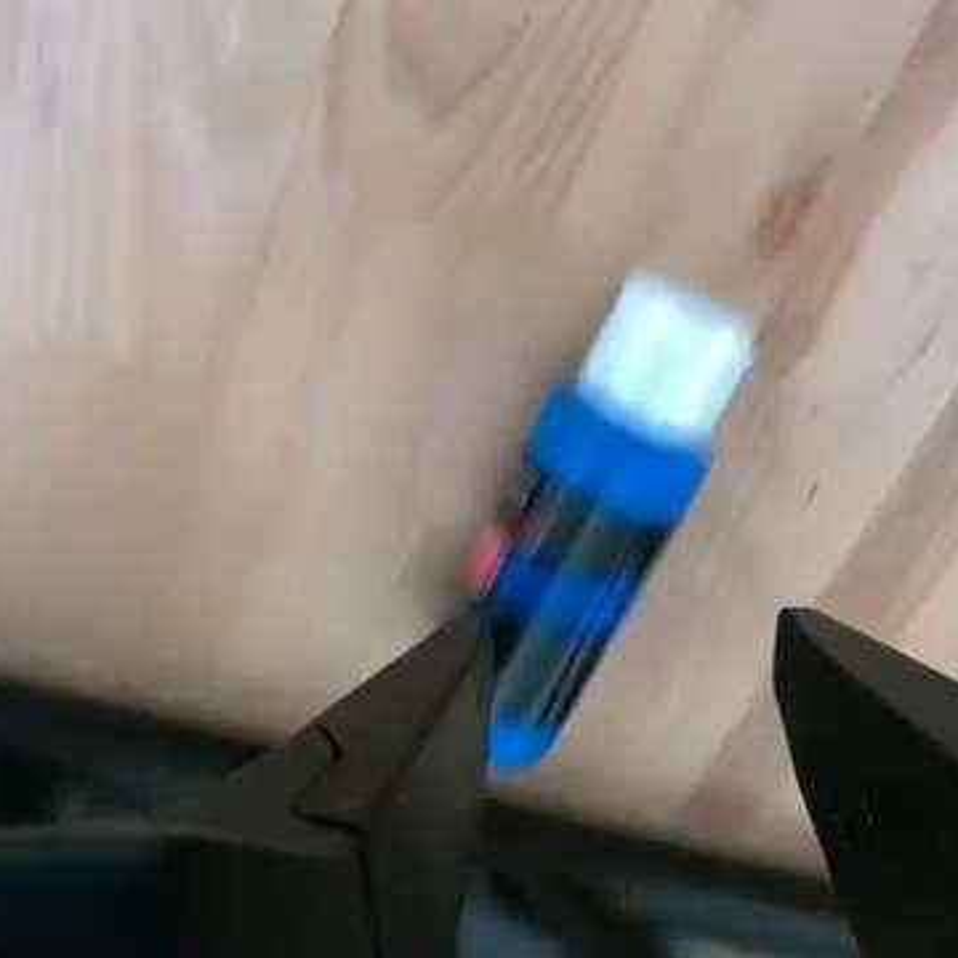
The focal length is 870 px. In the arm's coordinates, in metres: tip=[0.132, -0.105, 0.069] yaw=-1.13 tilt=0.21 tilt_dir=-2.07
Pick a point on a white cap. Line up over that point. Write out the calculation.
White cap: pixel (669, 357)
Going straight down, the gripper lands at: (551, 392)
Offset right in the picture ≈ 0.023 m
Offset up in the picture ≈ 0.009 m
Picture right, in the arm's axes = (cos(yaw), sin(yaw)) = (cos(-1.13), sin(-1.13)) = (0.427, -0.904)
Picture up, in the arm's axes = (-sin(yaw), cos(yaw)) = (0.904, 0.427)
Move = offset right × picture right + offset up × picture up = 0.023 × (0.427, -0.904) + 0.009 × (0.904, 0.427) = (0.018, -0.017) m
Goal = tip + move = (0.132, -0.105) + (0.018, -0.017) = (0.150, -0.122) m
Distance to move = √(0.018² + (-0.017)²) = 0.025 m
Lined up before the move (within 0.02 m)? 0.025 ≥ 0.02, so no
